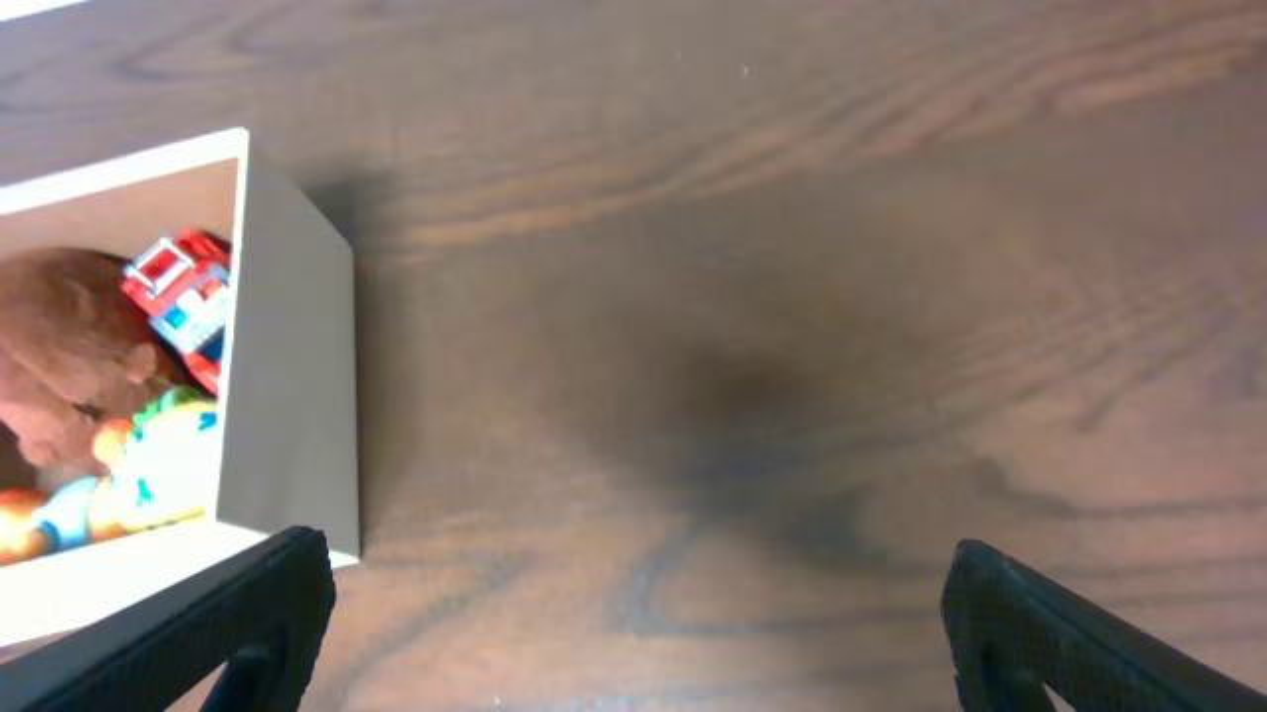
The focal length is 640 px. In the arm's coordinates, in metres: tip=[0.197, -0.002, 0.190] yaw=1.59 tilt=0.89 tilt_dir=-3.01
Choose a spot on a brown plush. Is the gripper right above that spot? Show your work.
Brown plush: pixel (90, 366)
Where the gripper would land: (695, 641)
Offset right in the image ≈ -0.269 m
Offset up in the image ≈ 0.112 m
Image right, in the arm's axes = (cos(yaw), sin(yaw)) = (cos(1.59), sin(1.59)) = (-0.019, 1.000)
Image up, in the arm's axes = (-sin(yaw), cos(yaw)) = (-1.000, -0.019)
Move = offset right × image right + offset up × image up = -0.269 × (-0.019, 1.000) + 0.112 × (-1.000, -0.019) = (-0.107, -0.271) m
Goal = tip + move = (0.197, -0.002) + (-0.107, -0.271) = (0.090, -0.273) m
Length of the move = √((-0.107)² + (-0.271)²) = 0.291 m
Lined up (within 0.02 m)? 0.291 ≥ 0.02, so no
